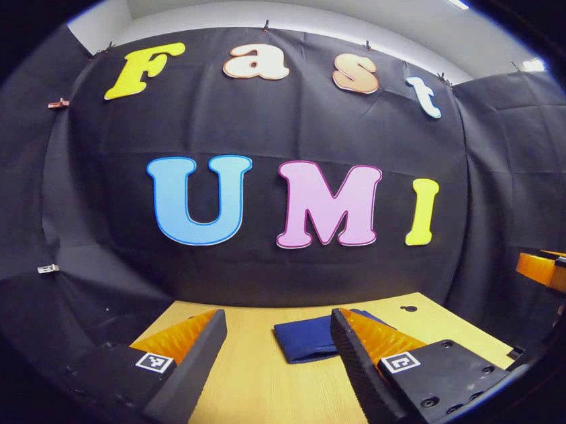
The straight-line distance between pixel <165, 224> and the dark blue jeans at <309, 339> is 61.7 centimeters.
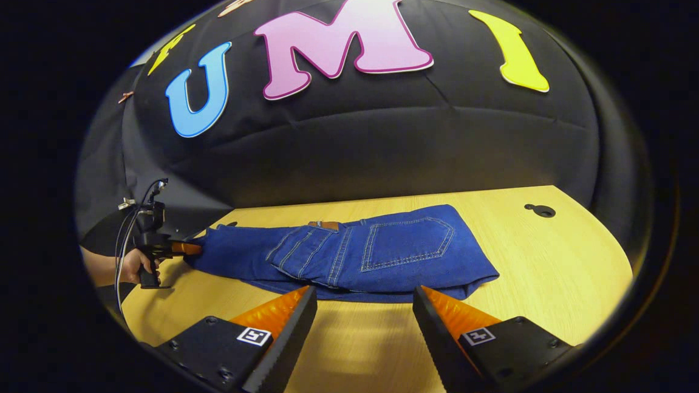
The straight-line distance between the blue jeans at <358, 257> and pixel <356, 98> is 33.2 centimeters.
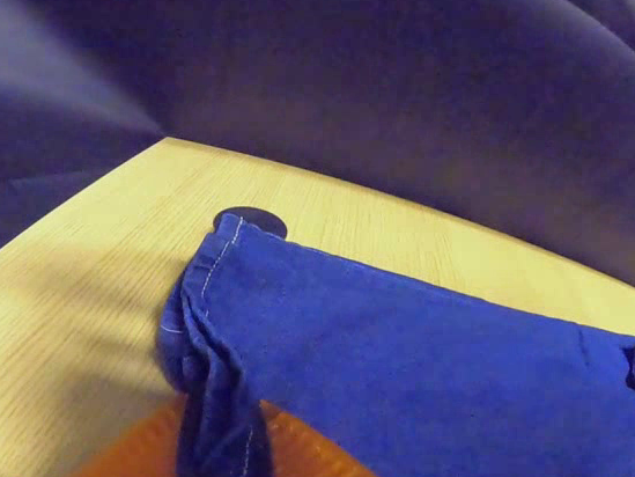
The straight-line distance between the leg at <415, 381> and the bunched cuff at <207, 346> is 12.1 centimeters.
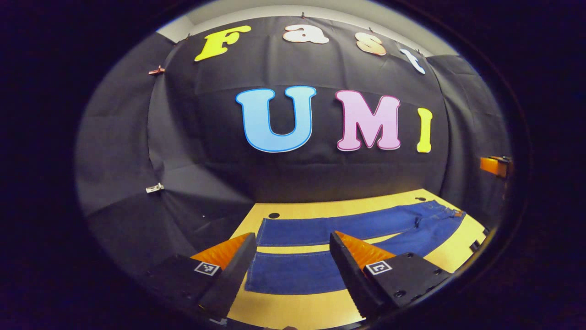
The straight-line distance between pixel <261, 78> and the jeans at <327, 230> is 79.6 centimeters.
